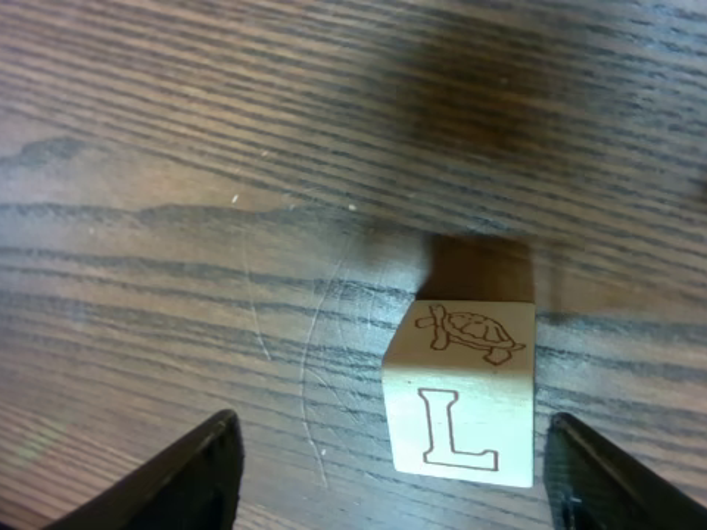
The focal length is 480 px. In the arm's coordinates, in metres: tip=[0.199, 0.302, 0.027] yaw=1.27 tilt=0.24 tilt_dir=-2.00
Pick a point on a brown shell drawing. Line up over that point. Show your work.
Brown shell drawing: at (473, 330)
Spot straight below the gripper: (398, 417)
Error right in the picture ≈ 0.013 m
Error up in the picture ≈ 0.015 m
Picture right, in the arm's axes = (cos(yaw), sin(yaw)) = (cos(1.27), sin(1.27)) = (0.296, 0.955)
Picture up, in the arm's axes = (-sin(yaw), cos(yaw)) = (-0.955, 0.296)
Move = error right × picture right + error up × picture up = 0.013 × (0.296, 0.955) + 0.015 × (-0.955, 0.296) = (-0.010, 0.017) m
Goal = tip + move = (0.199, 0.302) + (-0.010, 0.017) = (0.189, 0.319) m
Length of the move = √((-0.010)² + 0.017²) = 0.01972 m
Lined up already (within 0.02 m)? 0.01972 < 0.02, so yes
